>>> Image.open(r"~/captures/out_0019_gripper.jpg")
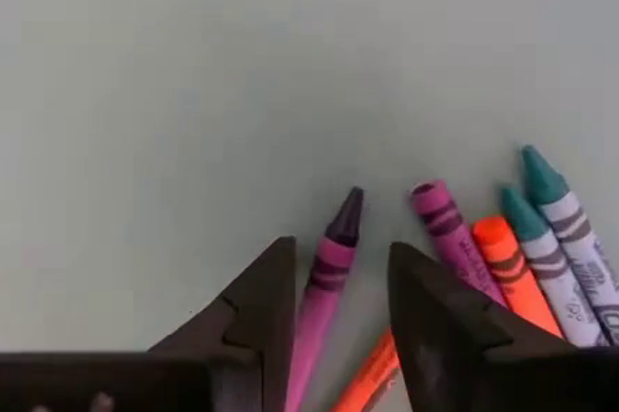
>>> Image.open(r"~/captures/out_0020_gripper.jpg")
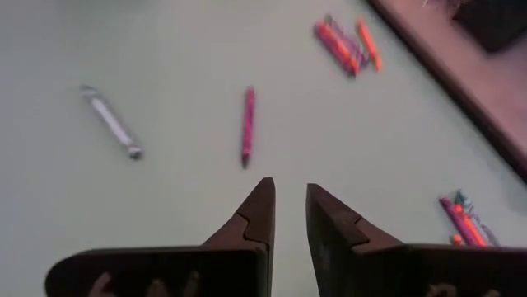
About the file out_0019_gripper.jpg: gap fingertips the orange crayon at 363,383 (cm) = 3
